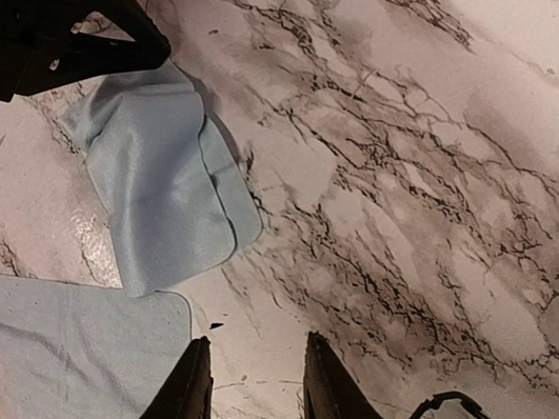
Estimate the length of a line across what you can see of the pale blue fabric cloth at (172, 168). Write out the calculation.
Physical span ≈ 6.4 cm
Edges: (99, 196), (228, 148)
Span in pixels = √((228 - 99)² + (196 - 148)²) = 138 px
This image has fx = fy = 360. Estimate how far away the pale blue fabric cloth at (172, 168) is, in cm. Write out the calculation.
Depth = focal length · physical span / span in pixels = 360 · 6.4 / 138 = 16.7 cm
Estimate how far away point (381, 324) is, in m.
0.141
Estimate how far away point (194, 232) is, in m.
0.161
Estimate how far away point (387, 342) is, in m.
0.138
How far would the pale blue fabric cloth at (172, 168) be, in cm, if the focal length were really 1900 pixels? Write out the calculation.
Depth = focal length · physical span / span in pixels = 1900 · 6.4 / 138 = 88.1 cm
